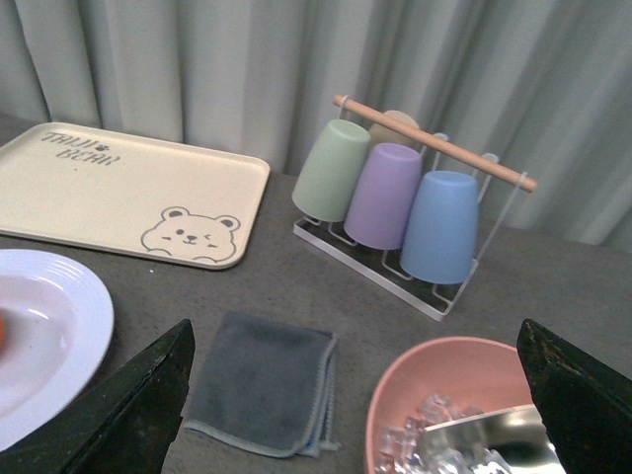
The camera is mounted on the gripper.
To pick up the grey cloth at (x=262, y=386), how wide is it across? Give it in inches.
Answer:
5.0 in
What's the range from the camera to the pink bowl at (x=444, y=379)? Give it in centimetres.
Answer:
34.1 cm
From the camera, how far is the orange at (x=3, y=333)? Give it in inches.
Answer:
14.5 in
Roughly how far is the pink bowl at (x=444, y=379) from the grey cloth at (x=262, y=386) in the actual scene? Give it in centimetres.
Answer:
16.3 cm
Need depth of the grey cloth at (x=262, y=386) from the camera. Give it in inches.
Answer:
14.2 in
